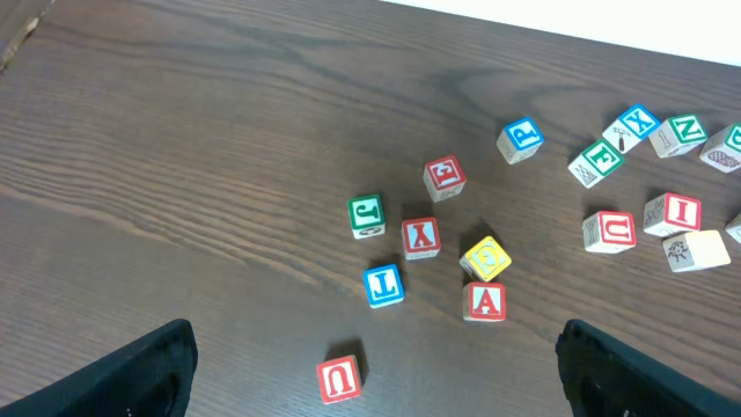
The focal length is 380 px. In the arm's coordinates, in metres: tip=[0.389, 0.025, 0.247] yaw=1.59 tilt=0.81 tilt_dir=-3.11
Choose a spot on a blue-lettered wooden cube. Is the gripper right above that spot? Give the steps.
Blue-lettered wooden cube: at (521, 139)
Where the gripper would land: (375, 346)
Error right in the picture ~ 0.140 m
Error up in the picture ~ 0.188 m
Picture right, in the arm's axes = (cos(yaw), sin(yaw)) = (cos(1.59), sin(1.59)) = (-0.019, 1.000)
Picture up, in the arm's axes = (-sin(yaw), cos(yaw)) = (-1.000, -0.019)
Move = error right * picture right + error up * picture up = 0.140 * (-0.019, 1.000) + 0.188 * (-1.000, -0.019) = (-0.191, 0.136) m
New position = tip + move = (0.389, 0.025) + (-0.191, 0.136) = (0.198, 0.161) m
Length of the move = sqrt((-0.191)**2 + 0.136**2) = 0.234 m
Lined up (within 0.02 m)? 0.234 >= 0.02, so no
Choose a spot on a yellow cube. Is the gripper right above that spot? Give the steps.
Yellow cube: at (484, 261)
Where the gripper would land: (375, 346)
Error right in the picture ~ 0.094 m
Error up in the picture ~ 0.070 m
Picture right, in the arm's axes = (cos(yaw), sin(yaw)) = (cos(1.59), sin(1.59)) = (-0.019, 1.000)
Picture up, in the arm's axes = (-sin(yaw), cos(yaw)) = (-1.000, -0.019)
Move = error right * picture right + error up * picture up = 0.094 * (-0.019, 1.000) + 0.070 * (-1.000, -0.019) = (-0.072, 0.093) m
New position = tip + move = (0.389, 0.025) + (-0.072, 0.093) = (0.317, 0.118) m
Length of the move = sqrt((-0.072)**2 + 0.093**2) = 0.118 m
Lined up (within 0.02 m)? 0.118 >= 0.02, so no
